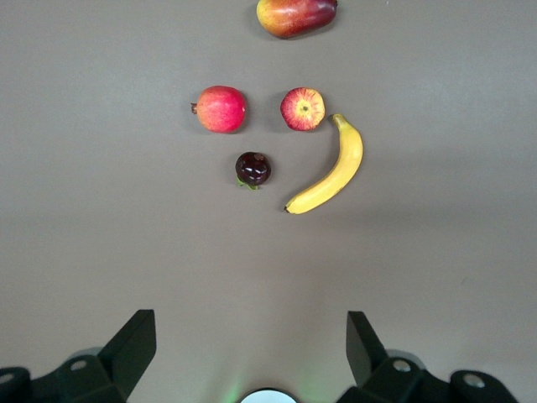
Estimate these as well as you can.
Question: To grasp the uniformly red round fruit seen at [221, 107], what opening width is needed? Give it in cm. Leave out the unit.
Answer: 7.7

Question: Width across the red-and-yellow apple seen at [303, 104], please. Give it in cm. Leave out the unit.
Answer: 6.8

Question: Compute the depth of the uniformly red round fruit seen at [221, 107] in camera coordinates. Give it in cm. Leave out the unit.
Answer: 50.5

